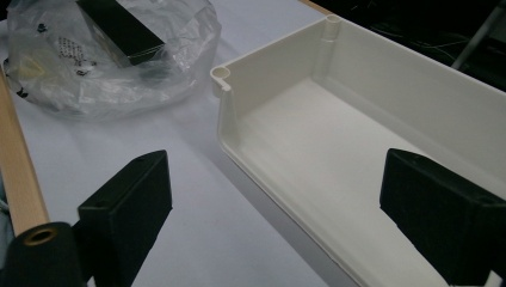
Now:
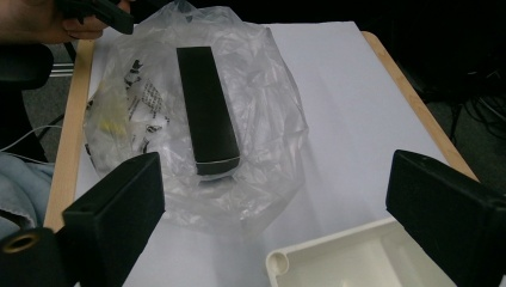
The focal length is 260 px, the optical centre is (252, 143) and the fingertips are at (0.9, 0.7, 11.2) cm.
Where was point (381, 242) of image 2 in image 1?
[312, 79]
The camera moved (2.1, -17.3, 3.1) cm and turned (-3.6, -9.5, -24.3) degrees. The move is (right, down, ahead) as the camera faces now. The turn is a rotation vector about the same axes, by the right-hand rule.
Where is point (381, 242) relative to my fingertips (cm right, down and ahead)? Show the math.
In image 1: (312, 79)
Lens distortion: small
Corrected for the turn = (312, 79) rotated by (3.6, 9.5, 24.3) degrees = (387, 100)
Shift in y = 100 - 242 = -142 px
Pixels from centre = 100 - 143 = -43 px
Depth = (focal length * move down - pixels from centre * move ahead) / shift = (260 * (-17.3) - (-43) * 3.1) / (-142) = (-4498 - (-133.3)) / (-142) = -4364.7 / (-142) = 30.7 cm
Right of the camera = (x - centre x) * depth / focal length = (381 - 252) * 30.7 / 260 = 15.2 cm
Down from the camera = (y - centre y) * depth / focal length = (242 - 143) * 30.7 / 260 = 11.7 cm
From the fingertips = (right, down, depth) - fingertips = (15.2, 11.7, 30.7) - (0.9, 0.7, 11.2) = (14.3, 11.0, 19.5) cm
Between the fingers? no
